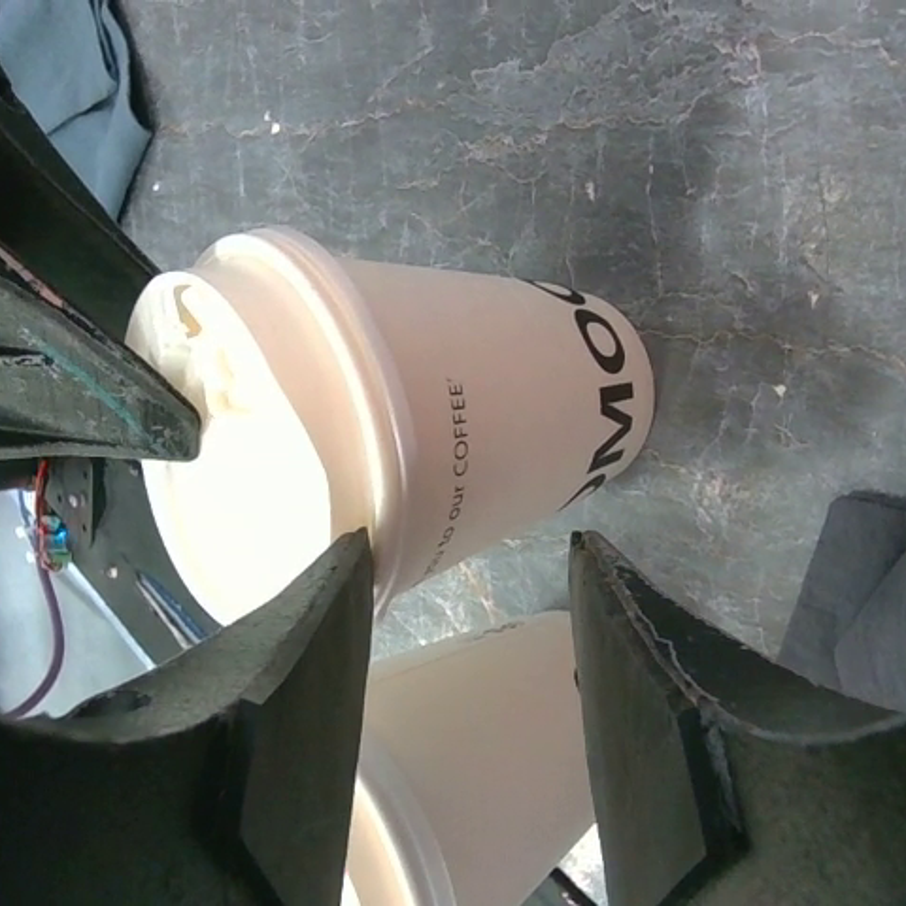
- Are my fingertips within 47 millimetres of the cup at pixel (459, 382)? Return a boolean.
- True
